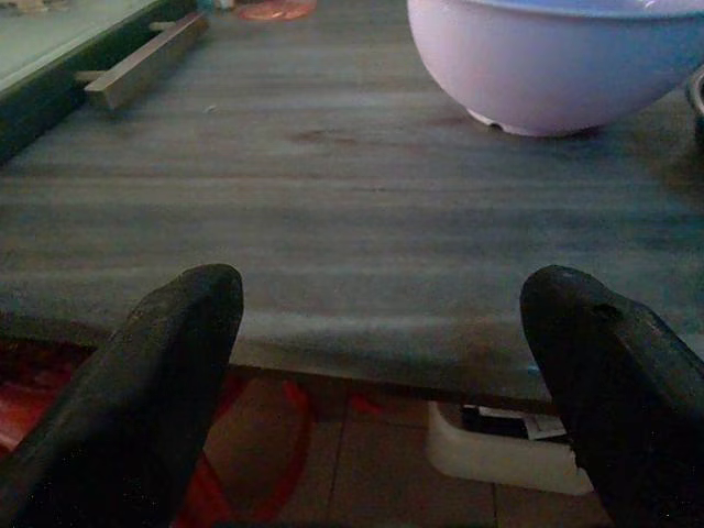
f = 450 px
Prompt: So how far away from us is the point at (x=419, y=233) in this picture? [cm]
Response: 15

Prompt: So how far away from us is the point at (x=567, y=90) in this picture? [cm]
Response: 17

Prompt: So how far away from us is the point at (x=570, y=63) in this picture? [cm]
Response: 15

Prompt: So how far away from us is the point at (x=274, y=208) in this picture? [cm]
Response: 17

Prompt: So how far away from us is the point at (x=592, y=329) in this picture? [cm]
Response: 7

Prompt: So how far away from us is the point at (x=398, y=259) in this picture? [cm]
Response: 15

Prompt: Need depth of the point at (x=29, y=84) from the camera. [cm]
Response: 21

